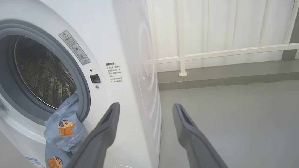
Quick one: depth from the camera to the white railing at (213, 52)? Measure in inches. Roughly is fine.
45 in.
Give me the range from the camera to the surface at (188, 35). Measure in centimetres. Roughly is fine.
113 cm.
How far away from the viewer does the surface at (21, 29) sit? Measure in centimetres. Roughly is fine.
31 cm.
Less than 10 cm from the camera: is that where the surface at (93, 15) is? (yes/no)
No.
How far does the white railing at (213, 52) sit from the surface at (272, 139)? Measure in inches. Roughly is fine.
29 in.
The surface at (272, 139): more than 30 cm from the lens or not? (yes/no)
Yes.
